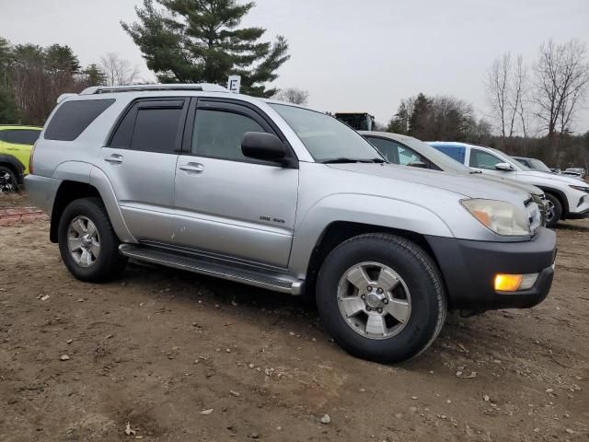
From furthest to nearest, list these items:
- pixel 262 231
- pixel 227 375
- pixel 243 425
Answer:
pixel 262 231
pixel 227 375
pixel 243 425

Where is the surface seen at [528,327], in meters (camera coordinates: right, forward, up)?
(1.95, 4.01, -0.89)

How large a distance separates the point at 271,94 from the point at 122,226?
1083 inches

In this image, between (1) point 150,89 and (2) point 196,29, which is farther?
(2) point 196,29

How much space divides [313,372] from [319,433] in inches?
23.9

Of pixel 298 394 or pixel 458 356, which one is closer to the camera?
pixel 298 394

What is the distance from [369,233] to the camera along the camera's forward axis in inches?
123

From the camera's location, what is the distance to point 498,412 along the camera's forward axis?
8.59 ft

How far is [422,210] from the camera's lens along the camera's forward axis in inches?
115

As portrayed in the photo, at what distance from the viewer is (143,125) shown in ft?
13.8

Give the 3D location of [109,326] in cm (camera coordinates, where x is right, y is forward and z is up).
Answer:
(-137, 354, -78)

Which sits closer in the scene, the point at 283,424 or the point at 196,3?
the point at 283,424

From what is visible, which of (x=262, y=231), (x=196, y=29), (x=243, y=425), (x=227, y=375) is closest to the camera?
(x=243, y=425)

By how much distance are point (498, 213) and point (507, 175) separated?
756cm

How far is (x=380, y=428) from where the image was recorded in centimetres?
241

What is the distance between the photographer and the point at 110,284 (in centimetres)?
453

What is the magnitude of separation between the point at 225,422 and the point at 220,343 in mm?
938

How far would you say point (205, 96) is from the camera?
3.97m

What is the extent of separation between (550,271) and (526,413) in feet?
2.91

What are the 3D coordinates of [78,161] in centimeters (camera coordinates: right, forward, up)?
(-197, 439, 54)

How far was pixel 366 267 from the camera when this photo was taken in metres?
3.08

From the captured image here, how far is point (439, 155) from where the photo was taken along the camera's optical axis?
7523 millimetres

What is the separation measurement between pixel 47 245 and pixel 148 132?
284 cm
